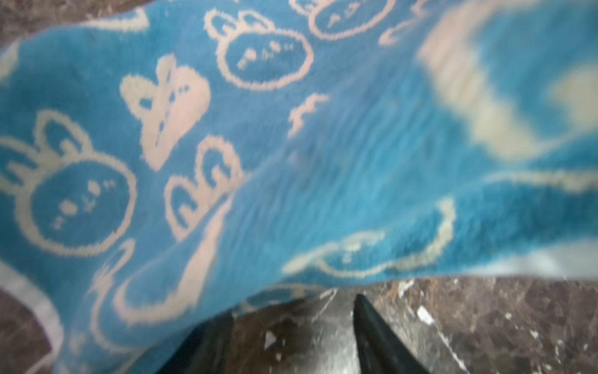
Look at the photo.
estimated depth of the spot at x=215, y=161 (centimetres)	9.6
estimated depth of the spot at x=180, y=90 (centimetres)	10.3
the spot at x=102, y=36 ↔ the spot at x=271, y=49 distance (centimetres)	8.0
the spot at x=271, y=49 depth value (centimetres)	11.0
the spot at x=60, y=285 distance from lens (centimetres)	9.4
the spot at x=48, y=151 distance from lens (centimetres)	9.5
